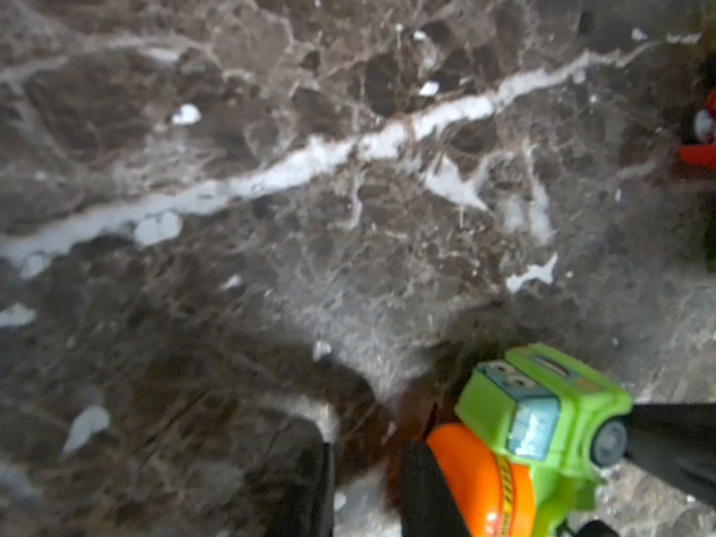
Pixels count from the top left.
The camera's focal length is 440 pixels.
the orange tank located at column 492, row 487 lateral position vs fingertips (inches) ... 1.0 to the right
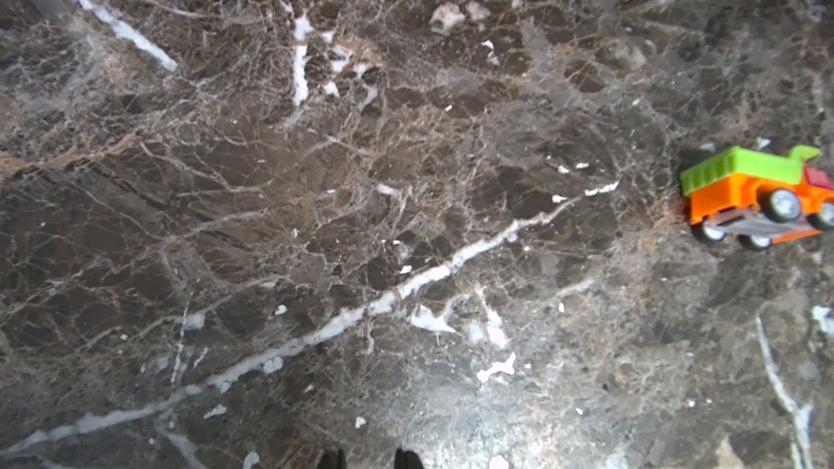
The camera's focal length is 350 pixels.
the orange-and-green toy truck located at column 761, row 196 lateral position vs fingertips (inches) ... 6.1 to the right
